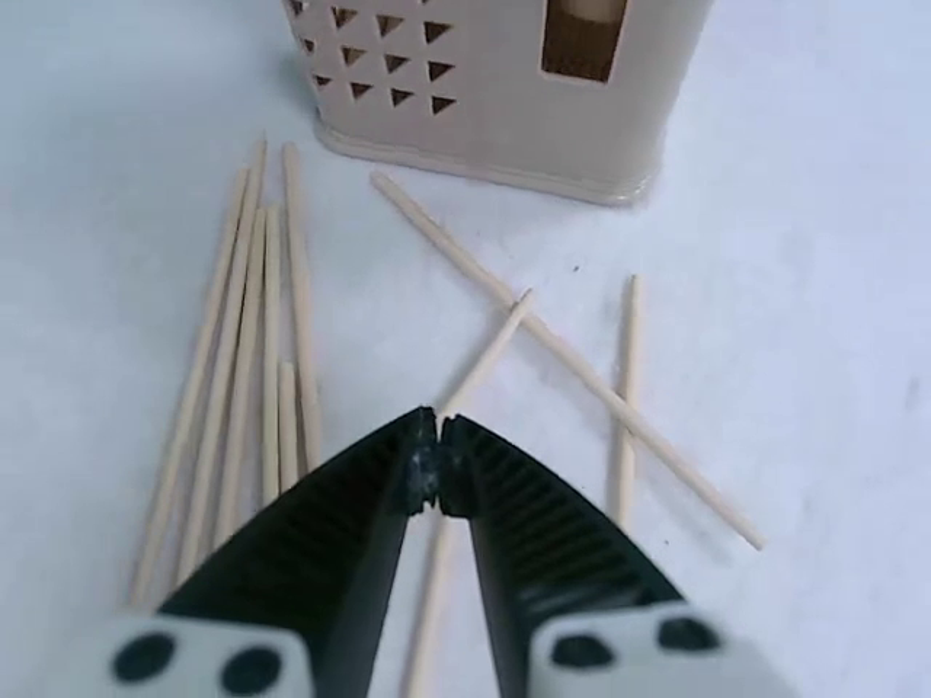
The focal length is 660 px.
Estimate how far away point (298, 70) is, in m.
0.317
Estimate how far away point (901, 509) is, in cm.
21.0
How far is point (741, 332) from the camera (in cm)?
24.0
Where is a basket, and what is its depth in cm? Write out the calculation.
Position in the image: (480, 89)
Opposite edges: (316, 103), (674, 103)
Apparent size = 674 - 316 = 358 px
True size: about 13.4 cm
Depth = focal length * true size / apparent size = 660 * 13.4 / 358 = 24.7 cm
